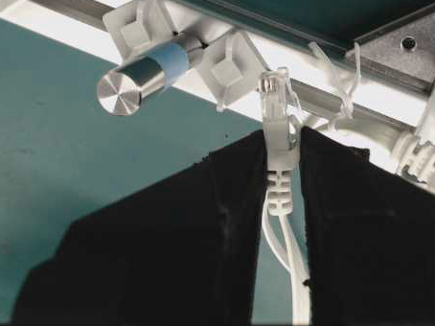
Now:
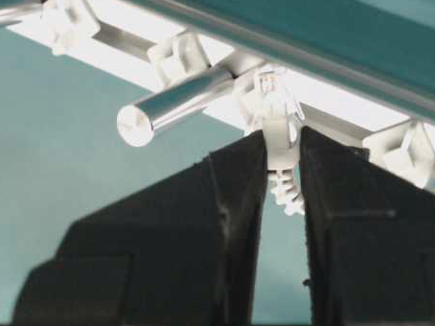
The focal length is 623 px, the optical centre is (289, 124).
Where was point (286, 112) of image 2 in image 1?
moved
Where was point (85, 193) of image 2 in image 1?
out of view
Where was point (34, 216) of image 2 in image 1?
out of view
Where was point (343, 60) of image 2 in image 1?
out of view
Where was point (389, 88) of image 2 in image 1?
out of view
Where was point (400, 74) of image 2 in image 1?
out of view
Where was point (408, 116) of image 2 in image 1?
out of view
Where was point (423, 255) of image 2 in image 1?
on the gripper
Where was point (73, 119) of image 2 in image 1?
out of view
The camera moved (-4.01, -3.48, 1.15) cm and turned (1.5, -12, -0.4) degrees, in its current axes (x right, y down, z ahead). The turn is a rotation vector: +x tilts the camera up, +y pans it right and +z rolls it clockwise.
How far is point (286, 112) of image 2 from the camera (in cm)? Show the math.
Same point in image 1: it moved, so can't triangulate
Estimated depth ≈ 15.9 cm
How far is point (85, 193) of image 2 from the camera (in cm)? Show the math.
Same point in image 1: out of view, so can't triangulate
Estimated depth ≈ 29.8 cm
